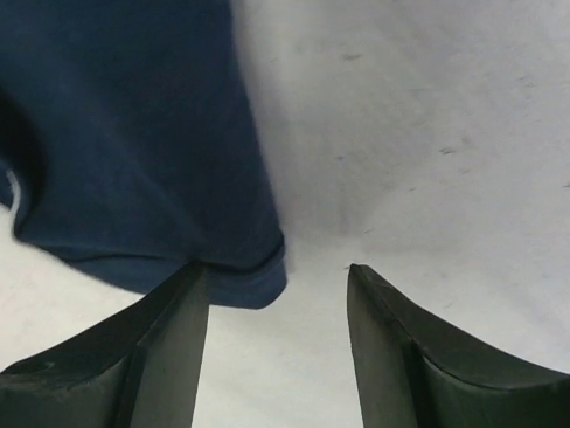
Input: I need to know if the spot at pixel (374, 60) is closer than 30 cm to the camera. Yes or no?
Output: yes
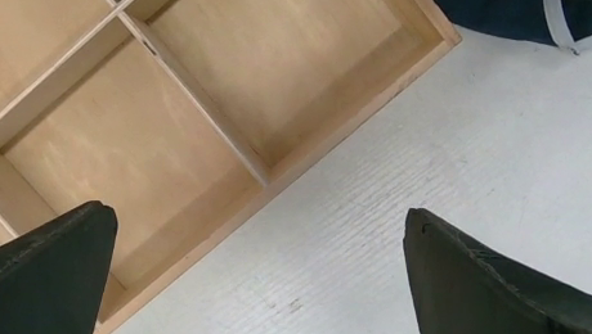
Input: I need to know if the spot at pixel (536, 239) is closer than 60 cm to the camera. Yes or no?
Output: yes
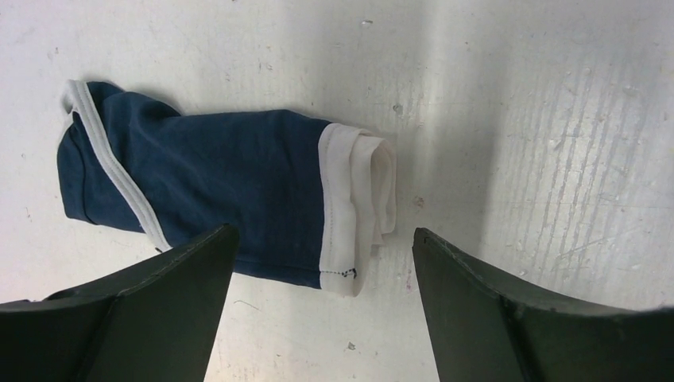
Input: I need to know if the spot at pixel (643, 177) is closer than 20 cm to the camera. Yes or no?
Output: yes
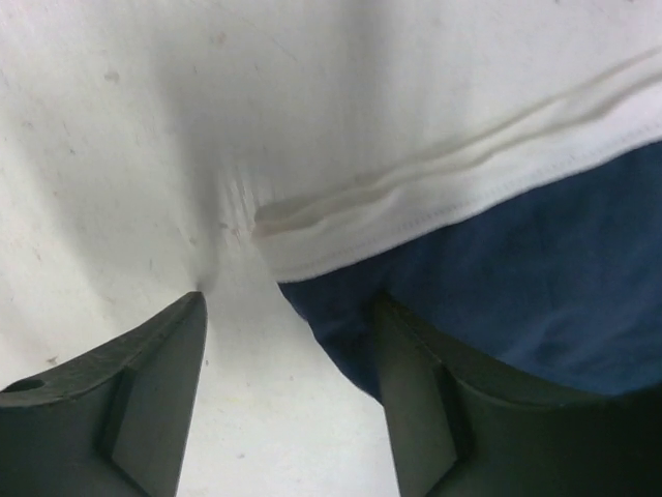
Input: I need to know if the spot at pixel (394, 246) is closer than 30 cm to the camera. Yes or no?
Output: yes
